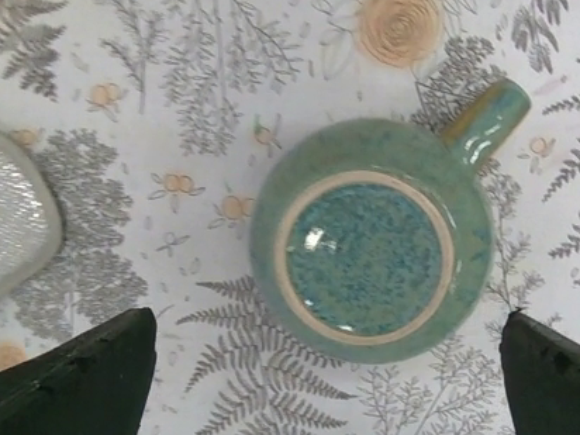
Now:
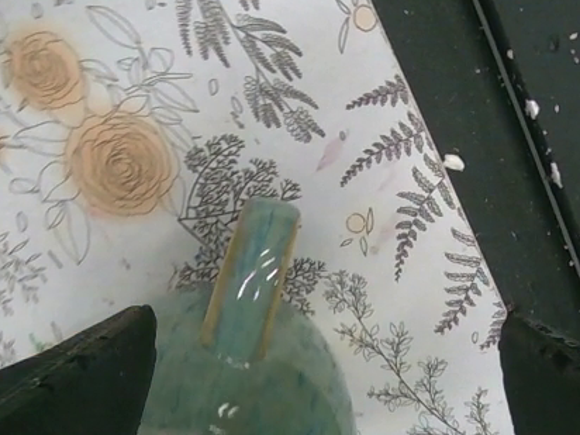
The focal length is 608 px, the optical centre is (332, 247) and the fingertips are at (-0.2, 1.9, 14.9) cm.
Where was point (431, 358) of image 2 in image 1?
[535, 273]
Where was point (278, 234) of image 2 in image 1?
[514, 109]
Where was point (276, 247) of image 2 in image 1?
[508, 118]
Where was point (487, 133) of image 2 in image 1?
out of view
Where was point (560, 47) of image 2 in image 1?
out of view
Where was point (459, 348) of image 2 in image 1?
[559, 275]
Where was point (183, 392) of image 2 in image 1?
[427, 163]
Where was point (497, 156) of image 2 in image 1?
out of view
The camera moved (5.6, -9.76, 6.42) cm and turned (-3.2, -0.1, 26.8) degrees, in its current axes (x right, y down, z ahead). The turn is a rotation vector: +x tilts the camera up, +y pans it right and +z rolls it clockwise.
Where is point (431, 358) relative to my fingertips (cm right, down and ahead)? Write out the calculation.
In image 1: (535, 273)
Lens distortion: small
Without the rotation = (535, 273) rotated by (3.2, 0.1, -26.8) degrees = (519, 145)
Parallax in y = 145 - 358 = -213 px
Pixels from centre = 145 - 247 = -102 px
Depth = (focal length * move down - pixels from centre * move ahead) / parallax = (608 * (-9.76) - (-102) * 6.42) / (-213) = (-5934.08 - (-654.84)) / (-213) = -5279.24 / (-213) = 24.8 cm
Right of the camera = (x - centre x) * depth / focal length = (431 - 332) * 24.8 / 608 = 4.0 cm
Down from the camera = (y - centre y) * depth / focal length = (358 - 247) * 24.8 / 608 = 4.5 cm
From the fingertips = (right, down, depth) - fingertips = (4.0, 4.5, 24.8) - (-0.2, 1.9, 14.9) = (4.2, 2.6, 9.9) cm
Between the fingers? no
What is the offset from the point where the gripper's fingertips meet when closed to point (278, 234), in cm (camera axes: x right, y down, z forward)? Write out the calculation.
In image 1: (514, 109)
Lens distortion: small
Without the rotation = (514, 109) rotated by (3.2, 0.1, -26.8) degrees = (427, 5)
Parallax in y = 5 - 234 = -229 px
Pixels from centre = 5 - 247 = -242 px
Depth = (focal length * move down - pixels from centre * move ahead) / parallax = (608 * (-9.76) - (-242) * 6.42) / (-229) = (-5934.08 - (-1553.64)) / (-229) = -4380.44 / (-229) = 19.1 cm
Right of the camera = (x - centre x) * depth / focal length = (278 - 332) * 19.1 / 608 = -1.7 cm
Down from the camera = (y - centre y) * depth / focal length = (234 - 247) * 19.1 / 608 = -0.4 cm
From the fingertips = (right, down, depth) - fingertips = (-1.7, -0.4, 19.1) - (-0.2, 1.9, 14.9) = (-1.5, -2.3, 4.2) cm
Between the fingers? no
